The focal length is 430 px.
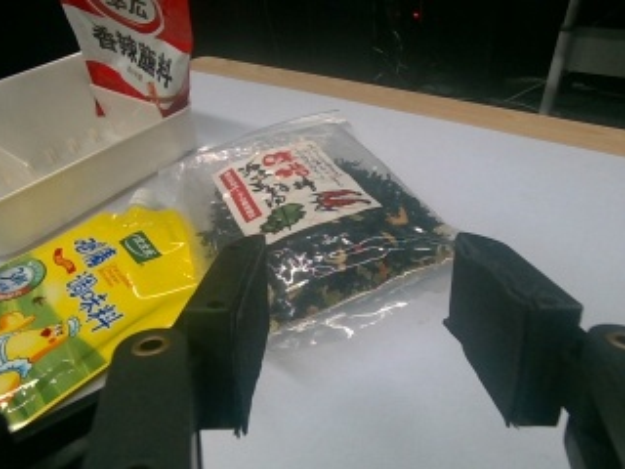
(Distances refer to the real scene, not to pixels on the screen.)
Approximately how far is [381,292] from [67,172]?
0.886 ft

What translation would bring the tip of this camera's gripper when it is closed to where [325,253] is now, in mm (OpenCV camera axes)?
(-3, 5, 162)

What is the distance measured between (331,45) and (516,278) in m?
1.74

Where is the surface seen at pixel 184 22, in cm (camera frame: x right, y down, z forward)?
(-10.4, -17.3, 34.7)

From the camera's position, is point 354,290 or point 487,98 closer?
point 354,290

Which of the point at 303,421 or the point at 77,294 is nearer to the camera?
the point at 303,421

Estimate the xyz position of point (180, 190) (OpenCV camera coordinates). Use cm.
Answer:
(-12.0, -4.0, 39.1)

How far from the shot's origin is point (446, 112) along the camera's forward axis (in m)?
0.49

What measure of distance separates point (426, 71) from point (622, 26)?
80.6cm

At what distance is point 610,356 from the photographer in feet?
0.20

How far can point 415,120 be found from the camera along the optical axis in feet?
1.48

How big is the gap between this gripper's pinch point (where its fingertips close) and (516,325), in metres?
0.05

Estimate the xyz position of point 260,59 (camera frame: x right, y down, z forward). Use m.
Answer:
(-0.192, -0.655, 1.591)

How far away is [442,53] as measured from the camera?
1.89 metres

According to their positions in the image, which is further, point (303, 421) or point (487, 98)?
point (487, 98)

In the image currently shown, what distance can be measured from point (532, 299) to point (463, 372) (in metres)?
0.18

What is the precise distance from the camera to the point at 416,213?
0.30 meters

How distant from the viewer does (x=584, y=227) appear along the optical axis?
0.31 m

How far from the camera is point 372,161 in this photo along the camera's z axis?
0.37 metres

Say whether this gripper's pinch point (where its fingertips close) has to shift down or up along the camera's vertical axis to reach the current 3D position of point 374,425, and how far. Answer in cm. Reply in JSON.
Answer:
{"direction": "down", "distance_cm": 9.2}

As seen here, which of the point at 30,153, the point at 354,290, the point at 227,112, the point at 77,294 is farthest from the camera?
the point at 227,112

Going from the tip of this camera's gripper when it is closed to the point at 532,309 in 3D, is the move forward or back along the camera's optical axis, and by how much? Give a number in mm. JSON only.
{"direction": "back", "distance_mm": 45}

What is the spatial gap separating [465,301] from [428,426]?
0.498 feet

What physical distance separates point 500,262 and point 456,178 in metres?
0.30

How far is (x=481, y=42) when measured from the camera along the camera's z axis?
1.66 m

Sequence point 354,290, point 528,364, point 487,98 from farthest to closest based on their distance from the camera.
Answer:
point 487,98
point 354,290
point 528,364

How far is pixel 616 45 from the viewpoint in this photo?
1.34m
